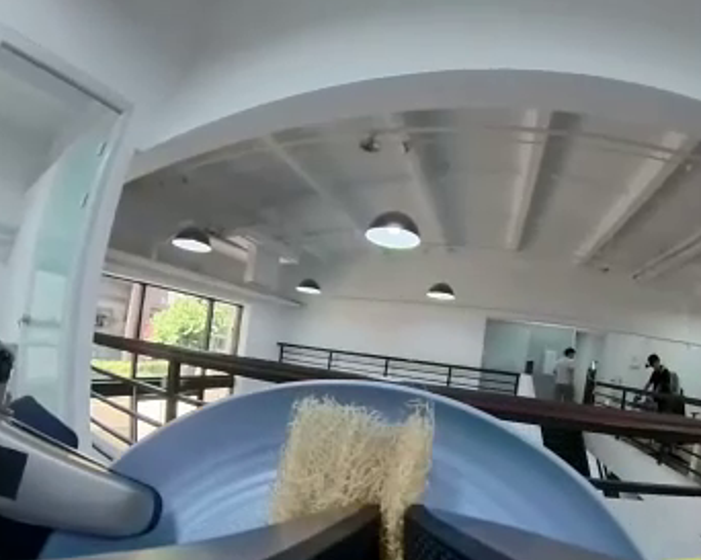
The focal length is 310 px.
What's the distance between the point at (154, 263) and the point at (154, 292) in centimeters? Number only. Answer: 92
Quick sanity check: the point at (667, 466) more than 500 centimetres out from the camera? Answer: no
Distance of the point at (574, 212) from the lens in centimeters? Number only. Answer: 441
Estimate depth: the point at (519, 366). [centimeters] Number only. Answer: 566
Between the point at (154, 263) and the point at (495, 499), which is nearer the lens? Answer: point at (495, 499)
Give me the depth of the point at (214, 185). [centimeters] Number only. Answer: 539
Let me know the depth of the point at (154, 292). [centimeters] Number only. Answer: 573
In the actual world, the point at (495, 499) is how far from the point at (574, 212) in centimeters? Number only. Answer: 574
